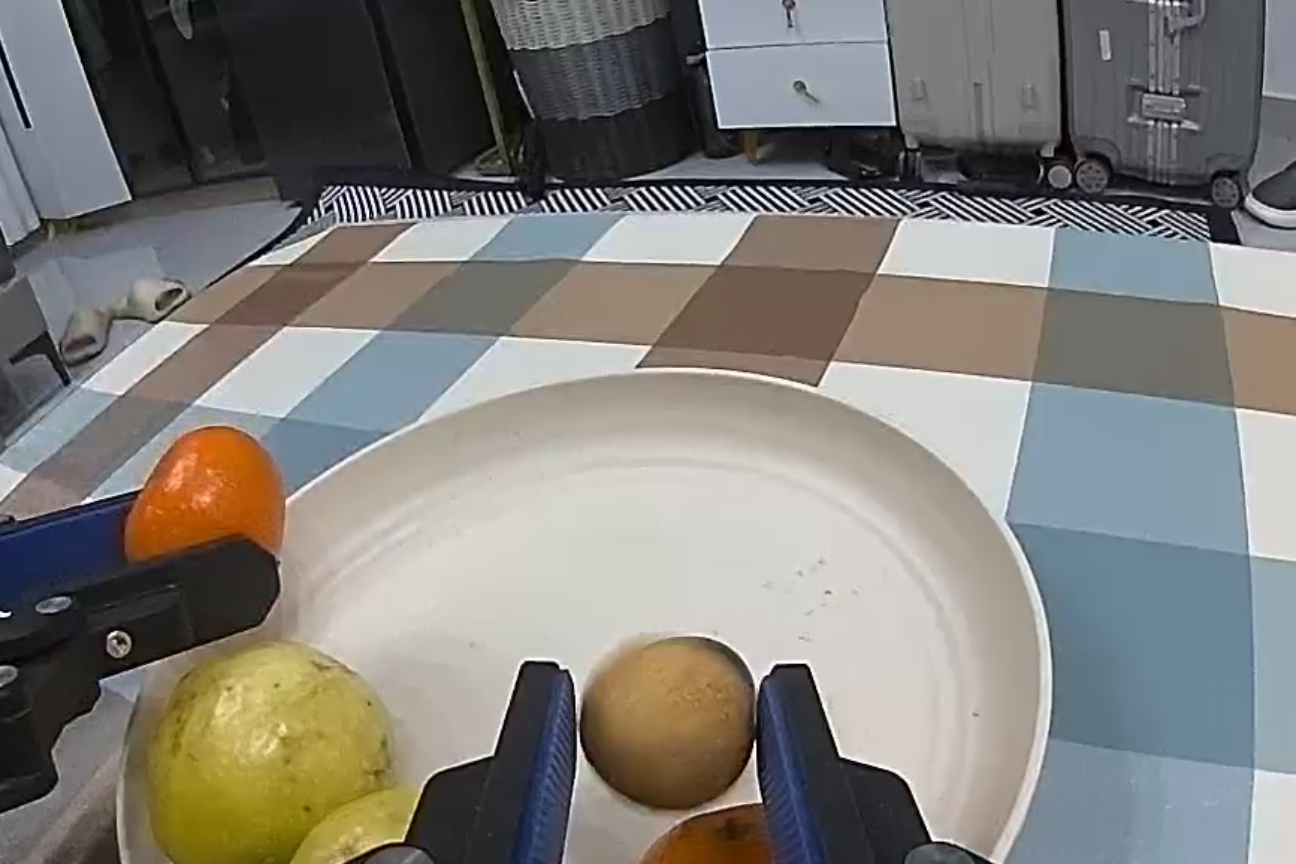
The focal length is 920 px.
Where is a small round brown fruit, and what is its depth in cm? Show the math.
Location: (664, 724)
Opposite edges: (667, 639), (667, 809)
Apparent size = 809 - 639 = 170 px
Real size ≈ 2.2 cm
Depth = focal length · real size / apparent size = 920 · 2.2 / 170 = 11.9 cm
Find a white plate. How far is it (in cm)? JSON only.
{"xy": [564, 522], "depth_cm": 24.1}
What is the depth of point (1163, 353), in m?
0.26
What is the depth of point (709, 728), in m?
0.11
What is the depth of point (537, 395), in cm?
25.4
